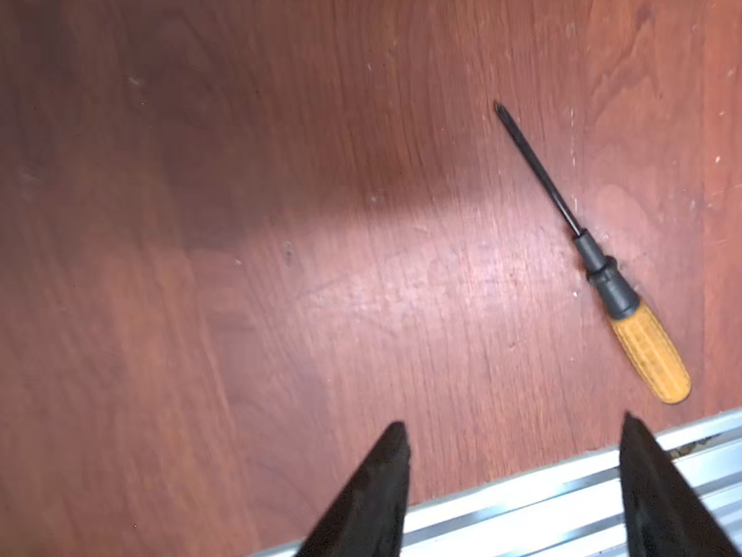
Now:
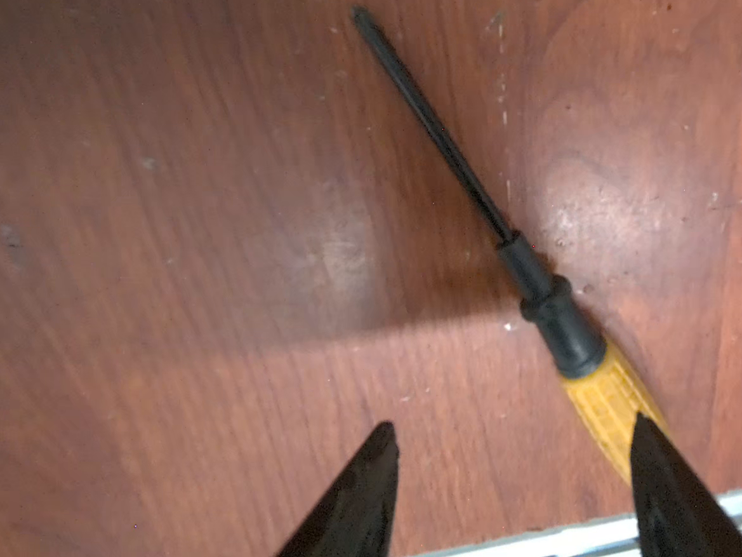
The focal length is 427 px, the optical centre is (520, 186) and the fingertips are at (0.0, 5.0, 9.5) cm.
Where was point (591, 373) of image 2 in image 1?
[632, 315]
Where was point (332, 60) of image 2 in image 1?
[481, 134]
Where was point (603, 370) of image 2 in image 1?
[639, 312]
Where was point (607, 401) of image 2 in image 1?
[644, 331]
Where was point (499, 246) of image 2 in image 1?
[572, 238]
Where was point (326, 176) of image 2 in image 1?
[473, 201]
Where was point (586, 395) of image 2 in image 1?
[630, 328]
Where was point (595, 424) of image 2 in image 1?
[636, 347]
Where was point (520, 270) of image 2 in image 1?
[584, 253]
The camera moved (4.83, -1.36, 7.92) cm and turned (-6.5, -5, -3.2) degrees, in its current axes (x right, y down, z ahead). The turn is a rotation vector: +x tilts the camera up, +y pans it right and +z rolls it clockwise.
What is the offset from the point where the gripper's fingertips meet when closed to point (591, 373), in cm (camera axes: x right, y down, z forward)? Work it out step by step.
Same point in image 1: (632, 315)
Lens distortion: small
With the camera's turn undone = (632, 315) rotated by (6.5, 5, 3.2) degrees = (663, 273)
Shift in y = 273 - 373 = -100 px
Pixels from centre = 273 - 186 = 87 px
Depth = (focal length * move down - pixels from centre * move ahead) / shift = (427 * (-1.36) - 87 * 7.92) / (-100) = (-580.72 - 689.04) / (-100) = -1269.76 / (-100) = 12.7 cm
Right of the camera ~ 2.1 cm
Down from the camera ~ 5.2 cm
From the fingertips = (right, down, depth) - fingertips = (2.1, 5.2, 12.7) - (0.0, 5.0, 9.5) = (2.1, 0.2, 3.2) cm
Would the fingertips close on that exact spot? no
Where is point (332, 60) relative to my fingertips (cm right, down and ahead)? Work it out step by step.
Same point in image 1: (481, 134)
Lens distortion: small
With the camera's turn undone = (481, 134) rotated by (6.5, 5, 3.2) degrees = (522, 83)
Shift in x = 522 - 332 = 190 px
Pixels from centre = 522 - 520 = 2 px
Depth = (focal length * move right - pixels from centre * move ahead) / shift = (427 * 4.83 - 2 * 7.92) / 190 = (2062.41 - 15.84) / 190 = 2046.57 / 190 = 10.8 cm
Right of the camera ~ -4.7 cm
Down from the camera ~ -3.0 cm
From the fingertips = (right, down, depth) - fingertips = (-4.7, -3.0, 10.8) - (0.0, 5.0, 9.5) = (-4.7, -8.0, 1.3) cm
Would the fingertips close on that exact spot? no
